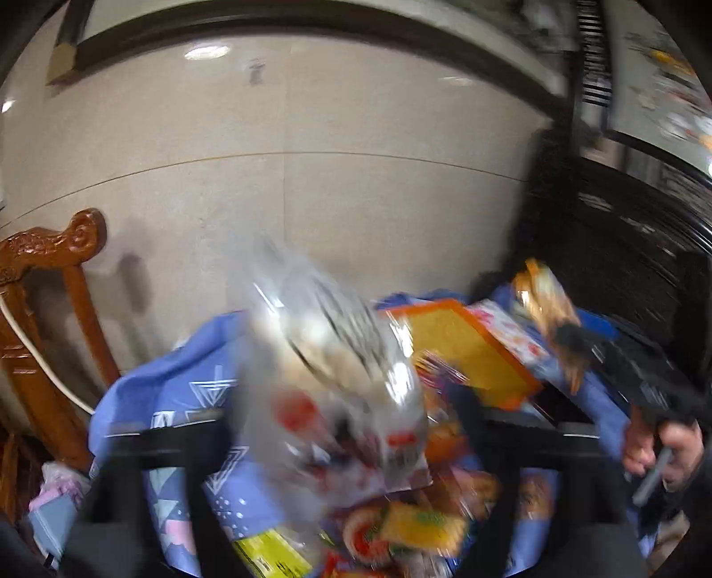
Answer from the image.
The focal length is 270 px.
The real-world distance between point [204, 379] and point [438, 200] is approximately 53.2 centimetres.
In camera coordinates, point [225, 213] has a depth of 38.0 centimetres.
The depth of point [204, 379] is 39.4 centimetres.
Point [443, 161] lies at roughly 44.8 centimetres from the camera.
Looking at point [245, 121] and point [312, 163], what sits nearer the lens is point [245, 121].
Out of point [197, 123] and point [438, 200], the one further from the camera is point [438, 200].
